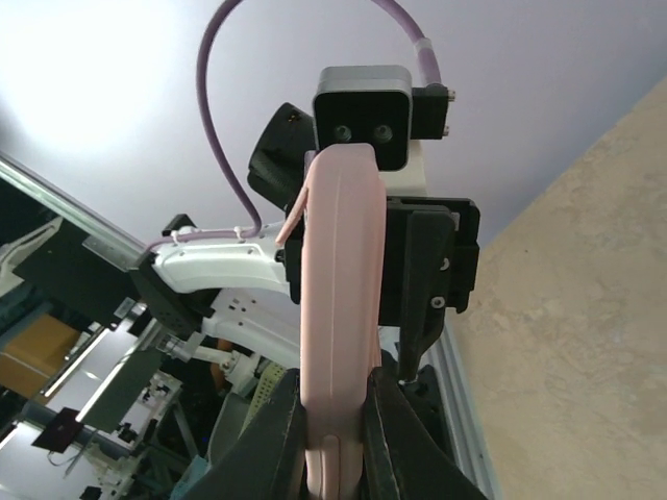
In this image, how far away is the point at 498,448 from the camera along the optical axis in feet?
1.469

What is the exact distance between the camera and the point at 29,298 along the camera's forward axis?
465.9 cm

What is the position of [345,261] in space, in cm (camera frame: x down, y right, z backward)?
(0.2, 0.2, -6.6)

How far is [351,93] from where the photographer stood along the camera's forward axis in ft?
0.549

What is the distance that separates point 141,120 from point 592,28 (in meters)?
0.746

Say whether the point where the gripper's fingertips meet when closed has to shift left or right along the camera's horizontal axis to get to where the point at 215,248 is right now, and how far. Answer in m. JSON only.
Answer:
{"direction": "left", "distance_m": 0.118}

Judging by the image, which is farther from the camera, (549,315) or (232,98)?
(232,98)

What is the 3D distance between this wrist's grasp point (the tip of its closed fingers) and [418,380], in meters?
0.583

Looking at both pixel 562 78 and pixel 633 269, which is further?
pixel 562 78

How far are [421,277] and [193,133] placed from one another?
65.7cm

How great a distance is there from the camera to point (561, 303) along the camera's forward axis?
19.60 inches

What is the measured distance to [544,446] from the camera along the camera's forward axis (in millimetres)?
405

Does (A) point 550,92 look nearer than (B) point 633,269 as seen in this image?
No

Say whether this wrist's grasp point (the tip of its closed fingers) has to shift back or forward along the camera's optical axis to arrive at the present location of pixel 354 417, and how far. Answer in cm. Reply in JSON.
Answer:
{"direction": "back", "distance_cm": 2.2}

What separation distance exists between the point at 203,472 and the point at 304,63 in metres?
1.274

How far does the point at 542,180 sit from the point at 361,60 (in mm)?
374

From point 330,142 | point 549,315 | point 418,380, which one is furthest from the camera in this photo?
point 418,380

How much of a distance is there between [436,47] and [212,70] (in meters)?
0.367

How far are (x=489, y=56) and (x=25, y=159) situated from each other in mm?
856

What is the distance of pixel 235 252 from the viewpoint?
38.9 centimetres

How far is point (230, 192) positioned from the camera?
2.515 feet

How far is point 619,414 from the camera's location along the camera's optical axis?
1.187ft

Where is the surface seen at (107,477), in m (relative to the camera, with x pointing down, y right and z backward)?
(1.596, -1.569, -2.802)

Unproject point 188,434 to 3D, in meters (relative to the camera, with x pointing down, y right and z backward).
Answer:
(1.595, -1.241, -3.452)

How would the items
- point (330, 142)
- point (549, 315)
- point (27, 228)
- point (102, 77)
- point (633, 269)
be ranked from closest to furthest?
1. point (330, 142)
2. point (633, 269)
3. point (549, 315)
4. point (102, 77)
5. point (27, 228)

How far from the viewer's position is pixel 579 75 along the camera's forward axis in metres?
0.638

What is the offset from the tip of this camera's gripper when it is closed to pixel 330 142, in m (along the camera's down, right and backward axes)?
(-0.081, -0.002, -0.089)
